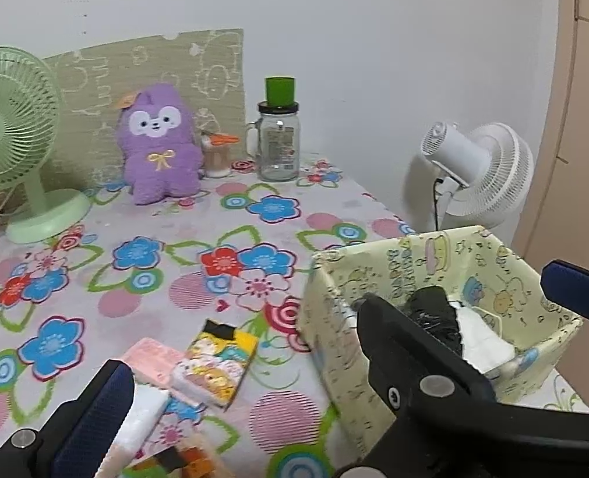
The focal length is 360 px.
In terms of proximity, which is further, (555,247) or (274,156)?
(555,247)

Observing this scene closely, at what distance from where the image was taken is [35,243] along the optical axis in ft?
1.524

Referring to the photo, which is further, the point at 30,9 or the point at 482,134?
the point at 482,134

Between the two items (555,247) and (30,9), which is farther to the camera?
(555,247)

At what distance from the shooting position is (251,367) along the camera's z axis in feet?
0.993

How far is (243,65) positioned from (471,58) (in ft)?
2.075

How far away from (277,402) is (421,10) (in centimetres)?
87.4

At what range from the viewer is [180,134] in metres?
0.573

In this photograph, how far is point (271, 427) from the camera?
0.252m

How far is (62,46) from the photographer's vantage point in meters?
0.486

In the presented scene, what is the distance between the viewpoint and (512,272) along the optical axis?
0.291m

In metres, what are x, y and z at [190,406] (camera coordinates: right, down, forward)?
(-0.084, 0.137, 0.263)

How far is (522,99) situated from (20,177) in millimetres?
1323

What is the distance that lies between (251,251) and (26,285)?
314mm

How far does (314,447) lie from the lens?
23.8 cm

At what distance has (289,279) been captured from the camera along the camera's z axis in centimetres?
40.9

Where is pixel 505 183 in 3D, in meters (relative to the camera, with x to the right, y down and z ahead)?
(0.463, -0.129, 0.682)

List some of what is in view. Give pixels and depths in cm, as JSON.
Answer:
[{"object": "small cup", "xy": [218, 154], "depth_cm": 63.6}, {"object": "green desk fan", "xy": [1, 137], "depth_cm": 34.3}, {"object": "green lid", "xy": [280, 92], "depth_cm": 56.9}, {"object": "purple plush", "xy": [158, 148], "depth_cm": 55.0}, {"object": "white fan", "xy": [479, 174], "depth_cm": 75.6}]
